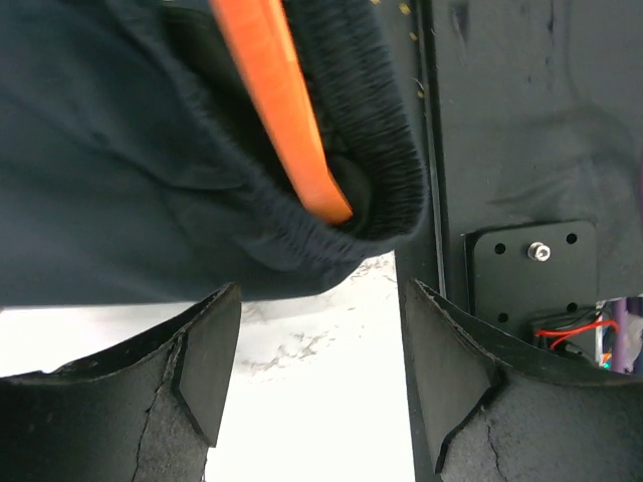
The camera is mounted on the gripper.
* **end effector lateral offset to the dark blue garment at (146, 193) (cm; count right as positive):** -8.5
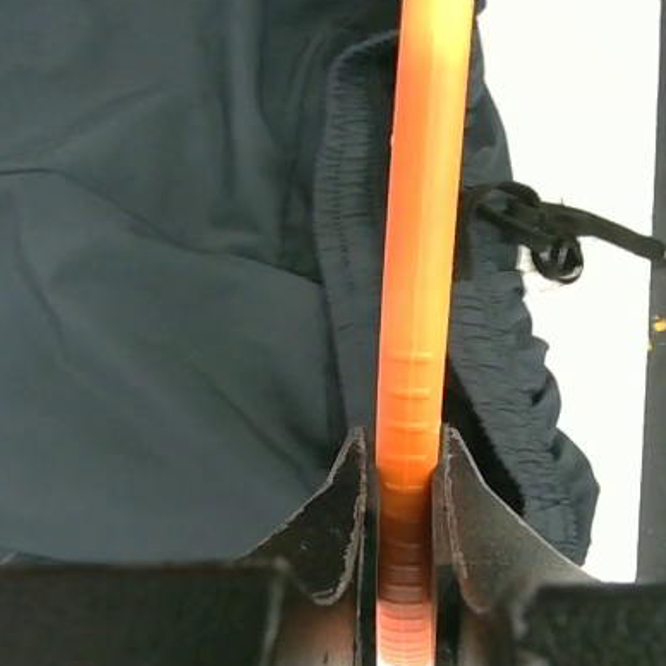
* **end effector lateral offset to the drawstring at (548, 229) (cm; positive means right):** 6.1
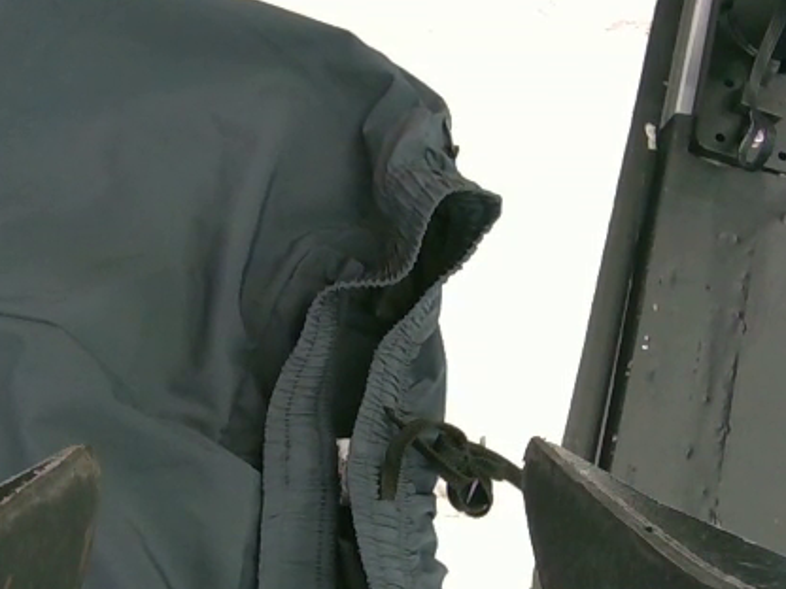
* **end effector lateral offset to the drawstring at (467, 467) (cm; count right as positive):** 7.9
